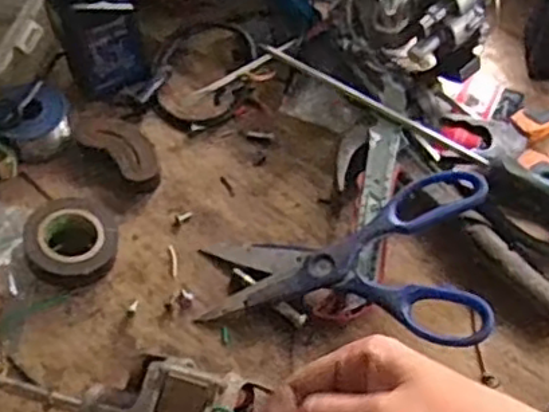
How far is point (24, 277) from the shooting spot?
1.729ft

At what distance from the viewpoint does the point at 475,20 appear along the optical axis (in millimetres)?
563

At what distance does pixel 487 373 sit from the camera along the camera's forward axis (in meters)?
0.483

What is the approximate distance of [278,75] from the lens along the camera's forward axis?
62.5 cm

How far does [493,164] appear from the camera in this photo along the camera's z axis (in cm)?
53.6

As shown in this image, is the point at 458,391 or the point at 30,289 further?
the point at 30,289

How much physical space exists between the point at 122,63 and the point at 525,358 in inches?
14.46

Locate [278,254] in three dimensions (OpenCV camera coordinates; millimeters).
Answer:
(3, 33, 528)

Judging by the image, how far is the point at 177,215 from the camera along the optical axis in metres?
0.561

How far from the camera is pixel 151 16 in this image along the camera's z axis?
67.9 centimetres

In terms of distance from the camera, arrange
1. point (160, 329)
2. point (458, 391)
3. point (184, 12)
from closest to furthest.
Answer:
1. point (458, 391)
2. point (160, 329)
3. point (184, 12)

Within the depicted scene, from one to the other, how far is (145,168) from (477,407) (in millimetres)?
340

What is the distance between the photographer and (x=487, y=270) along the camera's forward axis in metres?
0.517

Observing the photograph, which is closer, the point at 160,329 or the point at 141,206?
the point at 160,329

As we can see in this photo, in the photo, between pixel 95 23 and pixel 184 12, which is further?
pixel 184 12

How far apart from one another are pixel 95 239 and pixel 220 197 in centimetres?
9.5

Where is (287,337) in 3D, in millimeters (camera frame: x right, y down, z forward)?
(9, 87, 508)

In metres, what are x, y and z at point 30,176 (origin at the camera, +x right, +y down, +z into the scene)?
(-0.180, -0.022, 0.585)

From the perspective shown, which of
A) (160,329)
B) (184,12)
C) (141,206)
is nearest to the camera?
(160,329)

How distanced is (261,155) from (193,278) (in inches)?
4.59

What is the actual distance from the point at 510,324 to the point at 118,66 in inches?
13.73

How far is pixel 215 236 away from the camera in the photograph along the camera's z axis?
55.0 cm
